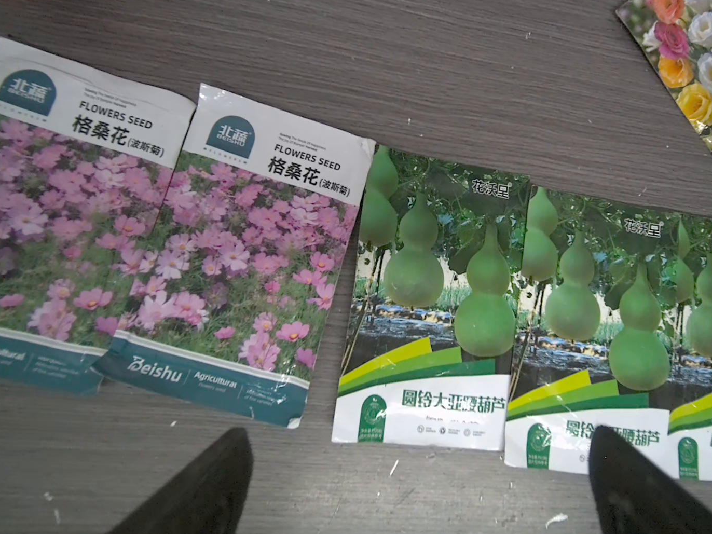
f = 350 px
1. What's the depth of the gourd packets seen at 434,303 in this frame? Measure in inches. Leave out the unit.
8.6
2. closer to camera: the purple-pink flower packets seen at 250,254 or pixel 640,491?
pixel 640,491
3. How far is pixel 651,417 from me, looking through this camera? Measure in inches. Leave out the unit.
8.3
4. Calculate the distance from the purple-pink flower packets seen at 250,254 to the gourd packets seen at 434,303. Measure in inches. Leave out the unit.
4.6
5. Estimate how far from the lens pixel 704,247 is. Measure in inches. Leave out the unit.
8.6
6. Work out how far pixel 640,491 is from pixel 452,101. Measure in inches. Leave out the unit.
8.8
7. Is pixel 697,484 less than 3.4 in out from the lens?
no
